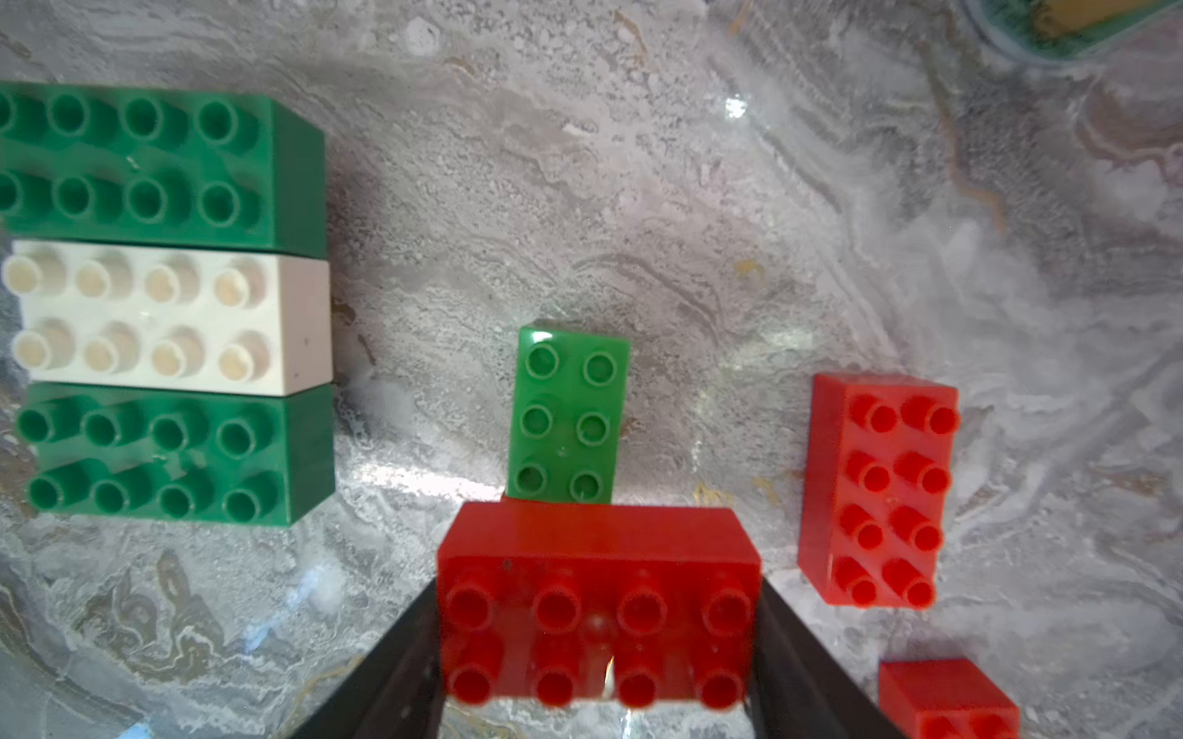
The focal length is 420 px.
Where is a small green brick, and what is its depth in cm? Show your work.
Position in the image: (566, 416)
Edges: (512, 410), (621, 422)
Apparent size = √((621 - 512)² + (422 - 410)²) = 110 px
Physical size ≈ 3.1 cm
Depth = focal length × physical size / apparent size = 420 × 3.1 / 110 = 11.8 cm
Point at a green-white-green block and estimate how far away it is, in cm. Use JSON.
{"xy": [167, 301], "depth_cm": 9.5}
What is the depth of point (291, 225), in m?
0.10
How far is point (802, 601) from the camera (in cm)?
14.7
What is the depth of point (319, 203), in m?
0.11
